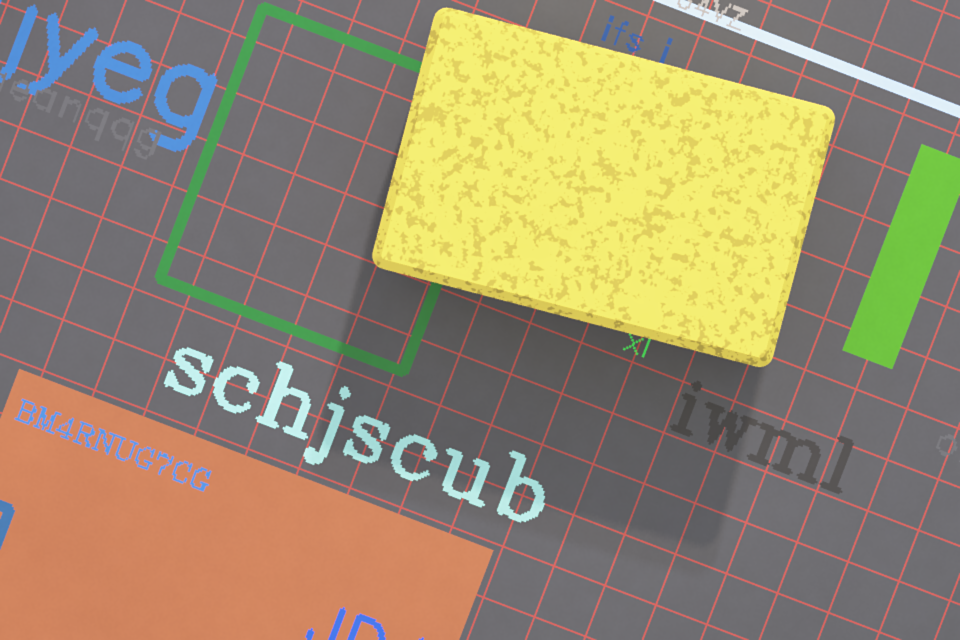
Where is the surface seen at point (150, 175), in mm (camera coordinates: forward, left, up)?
(548, 73, 32)

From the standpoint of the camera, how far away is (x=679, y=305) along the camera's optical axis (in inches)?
20.27

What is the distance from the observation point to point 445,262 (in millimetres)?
515

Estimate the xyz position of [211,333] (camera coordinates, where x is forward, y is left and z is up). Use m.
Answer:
(0.549, 0.059, -0.003)

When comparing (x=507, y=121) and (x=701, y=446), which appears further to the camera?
(x=701, y=446)

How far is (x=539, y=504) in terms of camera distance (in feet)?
1.80

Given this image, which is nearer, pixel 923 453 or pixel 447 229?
pixel 447 229

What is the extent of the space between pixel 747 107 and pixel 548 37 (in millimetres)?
44

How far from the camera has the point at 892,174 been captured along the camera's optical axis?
1.798ft

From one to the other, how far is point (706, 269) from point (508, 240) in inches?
1.64

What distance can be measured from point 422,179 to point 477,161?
0.01 m

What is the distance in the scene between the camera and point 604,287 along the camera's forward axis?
1.689 feet

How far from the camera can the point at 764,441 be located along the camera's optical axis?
1.801 feet

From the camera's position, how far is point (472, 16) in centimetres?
51.5

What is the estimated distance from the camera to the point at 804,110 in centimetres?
51.4

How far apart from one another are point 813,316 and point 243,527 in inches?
5.30
